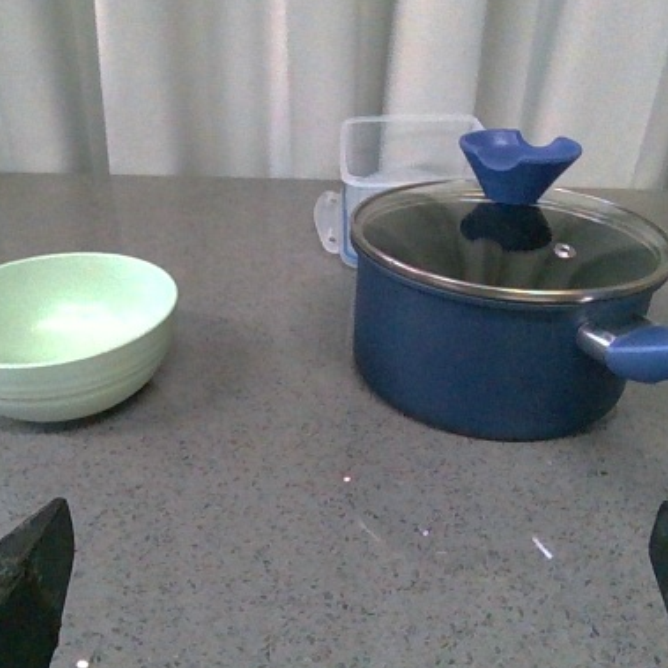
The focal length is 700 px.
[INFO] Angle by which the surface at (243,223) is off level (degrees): 0°
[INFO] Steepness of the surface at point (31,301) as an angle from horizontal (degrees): 72°
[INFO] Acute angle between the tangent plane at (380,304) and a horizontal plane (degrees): 85°
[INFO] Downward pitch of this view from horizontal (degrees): 29°
